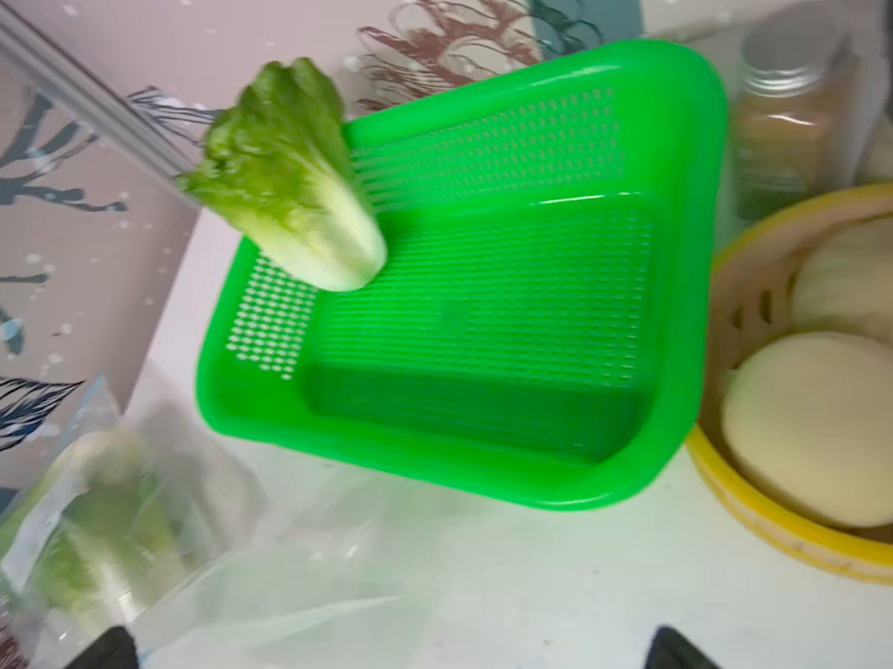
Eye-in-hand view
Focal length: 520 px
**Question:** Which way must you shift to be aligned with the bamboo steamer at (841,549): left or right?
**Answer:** right

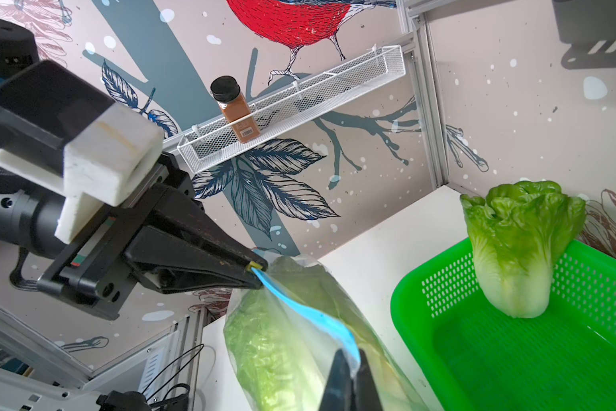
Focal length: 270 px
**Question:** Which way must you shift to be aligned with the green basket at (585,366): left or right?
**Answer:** right

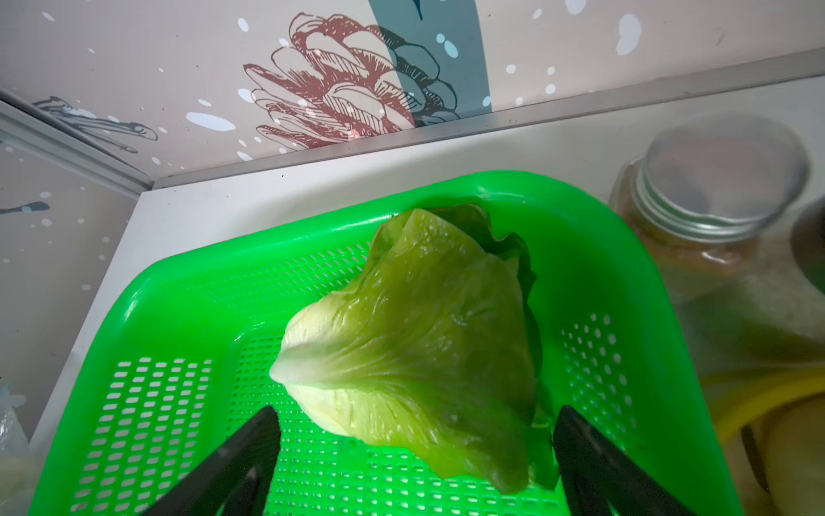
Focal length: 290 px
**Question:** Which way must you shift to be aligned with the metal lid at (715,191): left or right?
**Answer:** right

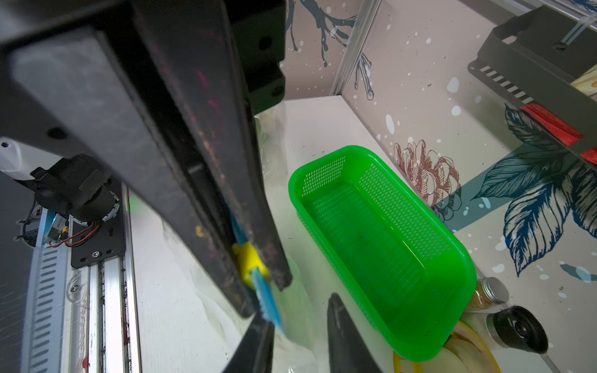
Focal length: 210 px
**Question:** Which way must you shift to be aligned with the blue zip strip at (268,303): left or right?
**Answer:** left

